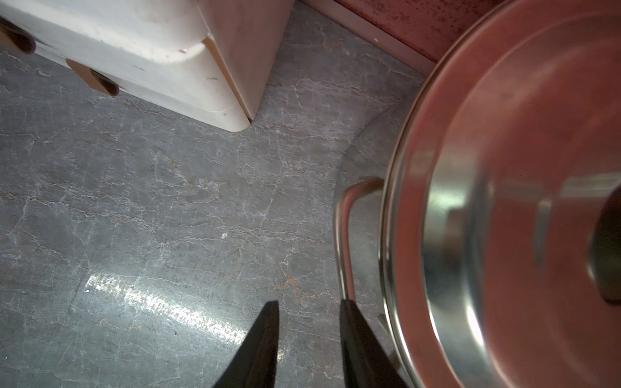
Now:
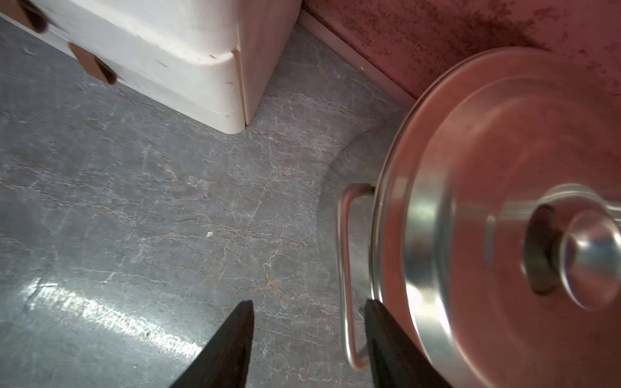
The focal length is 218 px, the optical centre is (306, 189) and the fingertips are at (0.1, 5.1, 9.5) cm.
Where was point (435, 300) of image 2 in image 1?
[465, 308]
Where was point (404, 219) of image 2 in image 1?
[423, 215]
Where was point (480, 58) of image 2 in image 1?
[518, 2]
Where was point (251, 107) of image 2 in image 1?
[252, 100]
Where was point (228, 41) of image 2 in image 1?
[193, 30]
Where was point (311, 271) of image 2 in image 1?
[331, 268]
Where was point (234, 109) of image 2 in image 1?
[229, 106]
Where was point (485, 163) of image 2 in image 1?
[535, 138]
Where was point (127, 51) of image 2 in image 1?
[106, 58]
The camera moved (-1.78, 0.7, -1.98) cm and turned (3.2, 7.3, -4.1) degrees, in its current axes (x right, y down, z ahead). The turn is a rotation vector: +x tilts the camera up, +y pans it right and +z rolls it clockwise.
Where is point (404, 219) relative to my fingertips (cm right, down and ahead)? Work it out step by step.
Match in image 1: (423, 215)
Lens distortion: small
Without the rotation = (423, 215) rotated by (-3.2, -7.3, 4.1) degrees = (388, 233)
Shift in x = 388 − 404 = -16 px
Pixels from centre = 388 − 306 = 82 px
Depth = (focal length × move right − pixels from centre × move ahead) ÷ shift = (218 × (-1.78) − 82 × (-1.98)) ÷ (-16) = (-388.04 − (-162.36)) ÷ (-16) = -225.68 ÷ (-16) = 14.1 cm
Right of the camera = (x − centre x) × depth ÷ focal length = (404 − 306) × 14.1 ÷ 218 = 6.3 cm
Down from the camera = (y − centre y) × depth ÷ focal length = (219 − 189) × 14.1 ÷ 218 = 1.9 cm
Offset = (right, down, depth) − fingertips = (6.3, 1.9, 14.1) − (0.1, 5.1, 9.5) = (6.2, -3.2, 4.6) cm
Is that point where the fingertips would close? no
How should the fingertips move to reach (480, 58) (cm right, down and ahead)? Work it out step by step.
Match in image 1: (518, 2)
Lens distortion: small
Without the rotation = (518, 2) rotated by (-3.2, -7.3, 4.1) degrees = (473, 52)
Shift in x = 473 − 480 = -7 px, too small to triangulate
Depth by eye ≈ 14.7 cm
Right of the camera ≈ 11.8 cm
Down from the camera ≈ -8.3 cm
Offset = (right, down, depth) − fingertips = (11.8, -8.3, 14.7) − (0.1, 5.1, 9.5) = (11.7, -13.4, 5.2) cm
Is that point where the fingertips would close? no
